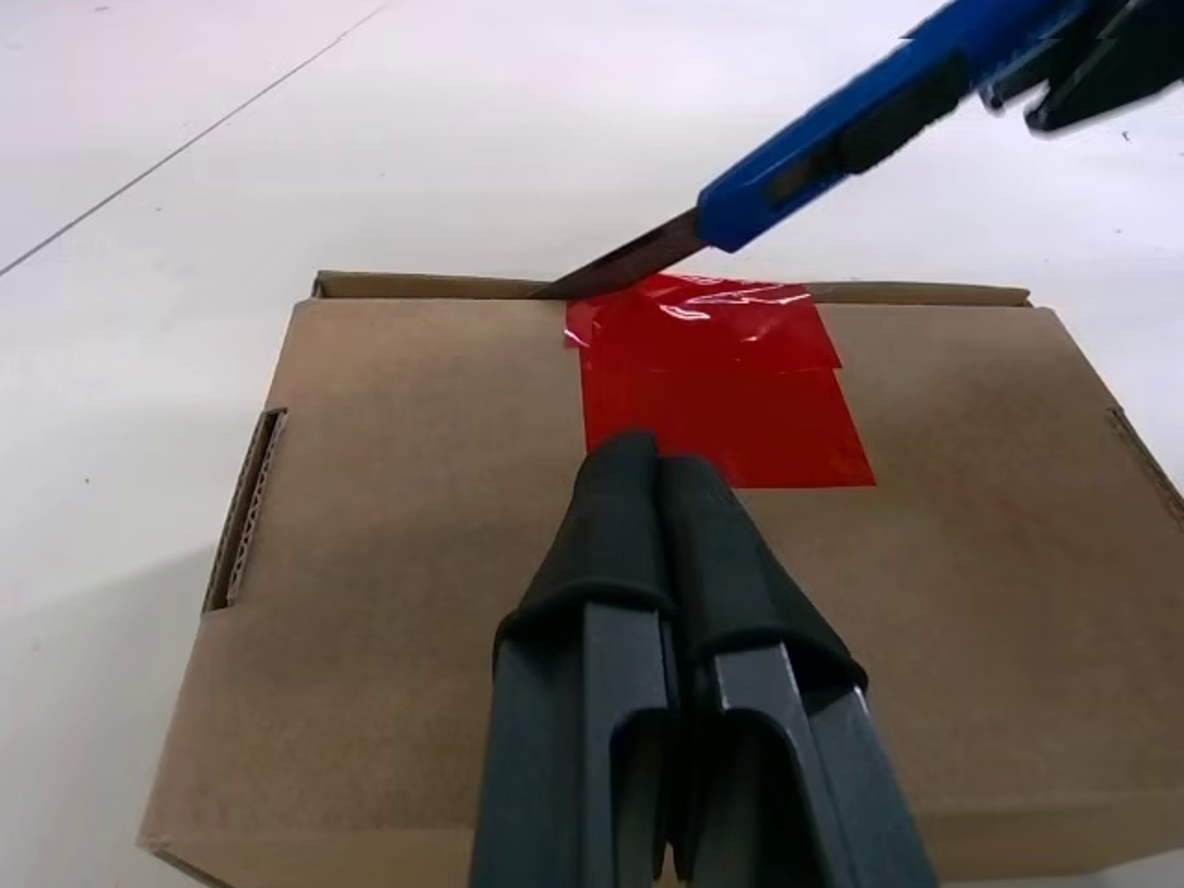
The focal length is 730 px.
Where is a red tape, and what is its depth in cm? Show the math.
Position in the image: (720, 382)
Opposite edges: (581, 381), (838, 381)
Apparent span = 838 - 581 = 257 px
True span ~ 4.9 cm
Depth = focal length * true span / apparent span = 730 * 4.9 / 257 = 13.9 cm
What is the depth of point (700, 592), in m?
0.065
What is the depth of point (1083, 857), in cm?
12.1
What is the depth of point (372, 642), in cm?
10.0
